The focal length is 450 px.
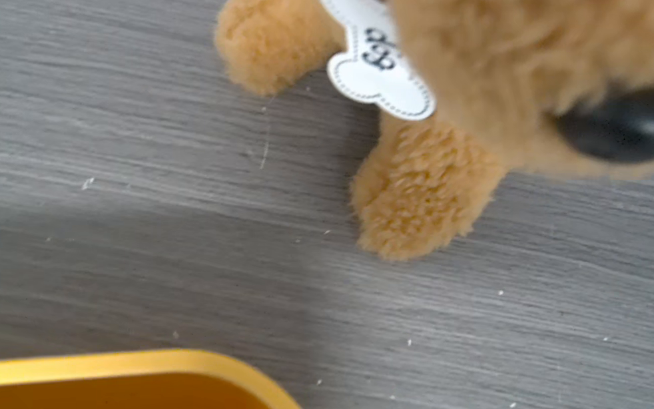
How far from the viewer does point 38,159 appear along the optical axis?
0.202m

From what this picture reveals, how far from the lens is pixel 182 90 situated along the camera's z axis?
0.214 meters

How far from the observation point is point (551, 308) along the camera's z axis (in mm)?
214

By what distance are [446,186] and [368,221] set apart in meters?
0.038

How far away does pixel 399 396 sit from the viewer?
0.200m

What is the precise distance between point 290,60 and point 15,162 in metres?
0.136

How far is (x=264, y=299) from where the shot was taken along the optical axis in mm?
201

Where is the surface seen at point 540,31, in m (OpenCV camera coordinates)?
(0.031, -0.024, 0.066)

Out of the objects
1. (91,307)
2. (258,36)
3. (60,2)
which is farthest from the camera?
(60,2)

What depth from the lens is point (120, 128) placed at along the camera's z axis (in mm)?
208

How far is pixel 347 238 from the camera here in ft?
0.687

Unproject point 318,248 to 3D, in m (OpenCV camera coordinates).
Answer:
(-0.005, 0.019, 0.207)

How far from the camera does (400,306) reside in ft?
0.677

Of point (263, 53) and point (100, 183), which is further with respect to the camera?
point (100, 183)

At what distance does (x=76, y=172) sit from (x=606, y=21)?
0.686ft

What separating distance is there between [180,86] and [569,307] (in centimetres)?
21.0

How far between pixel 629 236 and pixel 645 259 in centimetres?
1.2

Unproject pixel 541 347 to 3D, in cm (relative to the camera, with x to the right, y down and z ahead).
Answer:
(9.8, 6.1, 21.0)

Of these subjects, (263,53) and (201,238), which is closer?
(263,53)

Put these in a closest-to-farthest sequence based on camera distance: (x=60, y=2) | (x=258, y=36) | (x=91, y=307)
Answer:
1. (x=258, y=36)
2. (x=91, y=307)
3. (x=60, y=2)

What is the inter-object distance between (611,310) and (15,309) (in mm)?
269

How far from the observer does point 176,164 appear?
0.208m
